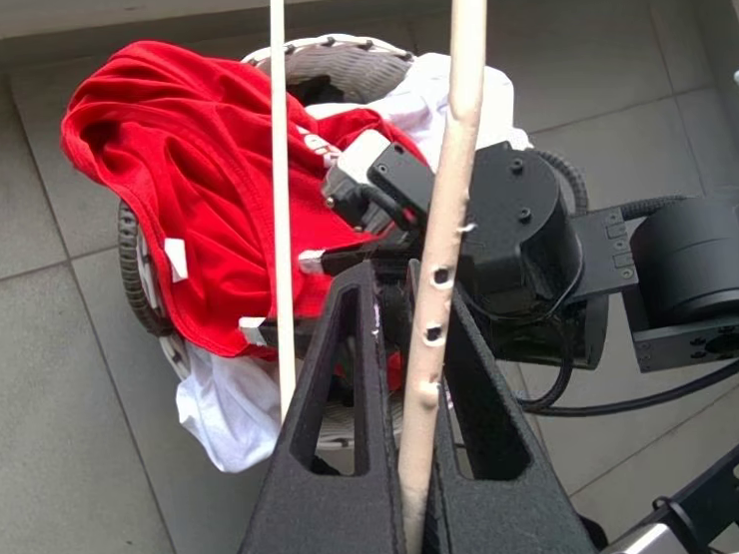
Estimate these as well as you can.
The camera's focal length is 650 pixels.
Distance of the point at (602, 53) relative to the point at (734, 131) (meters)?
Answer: 0.41 m.
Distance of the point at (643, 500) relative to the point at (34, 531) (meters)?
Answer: 1.03 m.
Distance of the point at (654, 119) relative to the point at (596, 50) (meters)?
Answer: 0.19 m.
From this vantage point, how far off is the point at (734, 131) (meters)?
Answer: 1.46 m.
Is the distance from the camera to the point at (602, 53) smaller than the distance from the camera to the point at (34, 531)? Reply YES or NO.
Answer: NO.
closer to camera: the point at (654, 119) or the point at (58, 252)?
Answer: The point at (58, 252).
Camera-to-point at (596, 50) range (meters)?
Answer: 1.27 m.
